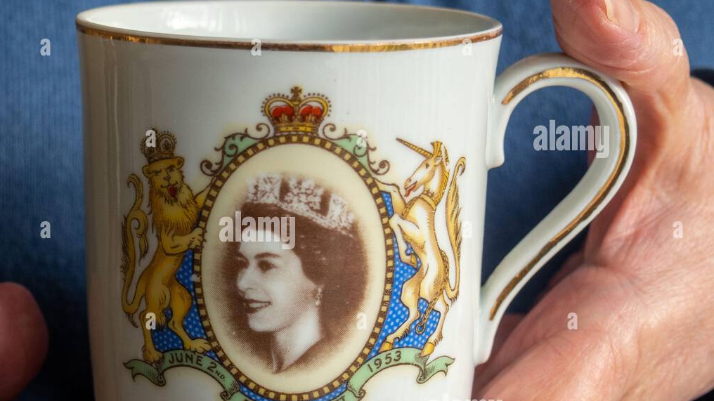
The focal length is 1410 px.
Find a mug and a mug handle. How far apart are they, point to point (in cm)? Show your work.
Mug: at (305, 223), depth ≈ 25.6 cm
Mug handle: at (578, 196), depth ≈ 28.8 cm
Offset in the image plane ≈ 5.7 cm
Depth offset = 28.8 - 25.6 = 3.2 cm
Distance = √(offset in the image plane² + depth offset²) = √(5.7² + 3.2²) = 6.5 cm
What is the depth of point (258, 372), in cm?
26.4
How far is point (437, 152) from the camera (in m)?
0.264
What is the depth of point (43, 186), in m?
0.344
